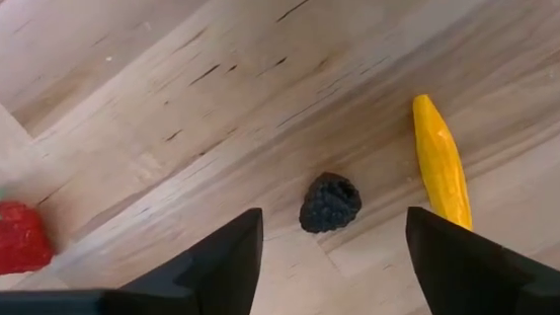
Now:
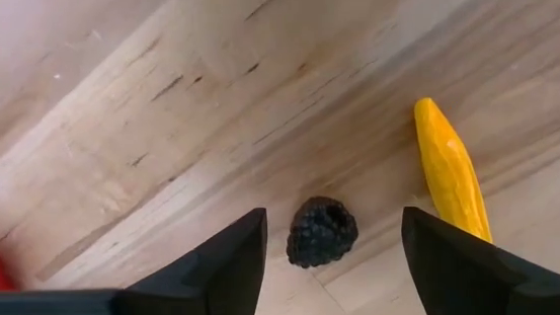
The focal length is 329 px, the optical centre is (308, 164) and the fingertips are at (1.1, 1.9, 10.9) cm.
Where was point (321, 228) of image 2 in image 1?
[333, 198]
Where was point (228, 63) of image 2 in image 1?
[260, 55]
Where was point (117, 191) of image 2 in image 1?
[152, 163]
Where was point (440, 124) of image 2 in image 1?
[433, 117]
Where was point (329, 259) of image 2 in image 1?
[337, 226]
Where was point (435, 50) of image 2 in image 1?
[433, 56]
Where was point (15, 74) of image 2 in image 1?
[71, 55]
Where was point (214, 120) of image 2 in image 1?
[243, 103]
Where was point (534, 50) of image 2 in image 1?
[511, 61]
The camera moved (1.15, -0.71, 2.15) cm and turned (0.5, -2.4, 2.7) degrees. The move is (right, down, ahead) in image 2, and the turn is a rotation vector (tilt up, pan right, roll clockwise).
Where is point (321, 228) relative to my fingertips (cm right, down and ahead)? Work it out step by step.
In image 1: (333, 198)
Lens distortion: small
Corrected for the turn = (333, 198) rotated by (-0.5, 2.4, -2.7) degrees = (349, 200)
Shift in x = 349 - 321 = 28 px
Pixels from centre = 349 - 308 = 41 px
Depth = (focal length · move right - pixels from centre · move ahead) / shift = (329 · 1.15 - 41 · 2.15) / 28 = (378.35 - 88.15) / 28 = 290.2 / 28 = 10.4 cm
Right of the camera = (x - centre x) · depth / focal length = (321 - 308) · 10.4 / 329 = 0.4 cm
Down from the camera = (y - centre y) · depth / focal length = (228 - 164) · 10.4 / 329 = 2.0 cm
Offset = (right, down, depth) - fingertips = (0.4, 2.0, 10.4) - (1.1, 1.9, 10.9) = (-0.7, 0.1, -0.5) cm
If I closed now, would that point be between the fingertips? yes
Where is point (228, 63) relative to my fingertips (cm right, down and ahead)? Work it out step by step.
In image 1: (260, 55)
Lens distortion: small
Corrected for the turn = (260, 55) rotated by (-0.5, 2.4, -2.7) degrees = (269, 61)
Shift in x = 269 - 228 = 41 px
Pixels from centre = 269 - 308 = -39 px
Depth = (focal length · move right - pixels from centre · move ahead) / shift = (329 · 1.15 - (-39) · 2.15) / 41 = (378.35 - (-83.85)) / 41 = 462.2 / 41 = 11.3 cm
Right of the camera = (x - centre x) · depth / focal length = (228 - 308) · 11.3 / 329 = -2.7 cm
Down from the camera = (y - centre y) · depth / focal length = (63 - 164) · 11.3 / 329 = -3.5 cm
Offset = (right, down, depth) - fingertips = (-2.7, -3.5, 11.3) - (1.1, 1.9, 10.9) = (-3.8, -5.4, 0.4) cm
If I closed now, would that point be between the fingertips? no
